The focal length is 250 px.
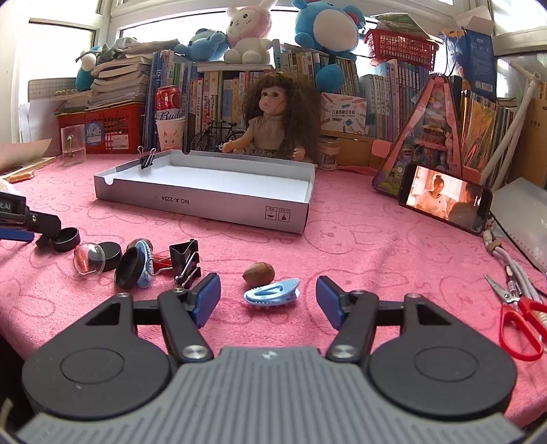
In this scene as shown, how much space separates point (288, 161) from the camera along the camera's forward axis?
0.47 meters

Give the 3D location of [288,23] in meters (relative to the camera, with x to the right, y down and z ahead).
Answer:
(0.059, -0.637, 0.655)

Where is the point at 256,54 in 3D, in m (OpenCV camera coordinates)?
(-0.037, -0.443, 0.591)

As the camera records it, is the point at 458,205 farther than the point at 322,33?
No

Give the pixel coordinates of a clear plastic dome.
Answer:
[89,260]

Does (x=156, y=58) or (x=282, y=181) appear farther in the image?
(x=156, y=58)

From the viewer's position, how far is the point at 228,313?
0.538ft

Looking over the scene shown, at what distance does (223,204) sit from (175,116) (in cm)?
42.5

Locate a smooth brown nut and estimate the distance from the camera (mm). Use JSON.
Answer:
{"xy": [258, 274], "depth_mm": 184}

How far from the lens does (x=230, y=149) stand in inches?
21.44

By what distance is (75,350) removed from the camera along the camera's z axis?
4.5cm

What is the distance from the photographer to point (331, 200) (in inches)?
15.41

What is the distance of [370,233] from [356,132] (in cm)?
39.8

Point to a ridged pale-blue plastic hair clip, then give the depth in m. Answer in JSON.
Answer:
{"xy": [271, 294], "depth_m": 0.164}

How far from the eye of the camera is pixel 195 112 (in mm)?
651

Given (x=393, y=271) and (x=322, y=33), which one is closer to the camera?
(x=393, y=271)

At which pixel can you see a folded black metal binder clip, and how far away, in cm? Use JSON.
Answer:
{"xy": [186, 261], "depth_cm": 17.2}

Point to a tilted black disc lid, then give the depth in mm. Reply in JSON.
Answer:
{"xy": [129, 268], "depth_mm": 169}

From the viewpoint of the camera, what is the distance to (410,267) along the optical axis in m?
0.23

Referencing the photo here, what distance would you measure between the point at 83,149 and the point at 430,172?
0.81m

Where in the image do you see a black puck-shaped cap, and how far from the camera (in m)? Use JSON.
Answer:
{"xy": [110, 255], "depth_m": 0.186}

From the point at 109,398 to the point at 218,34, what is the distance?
2.555ft

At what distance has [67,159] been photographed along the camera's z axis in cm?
49.8
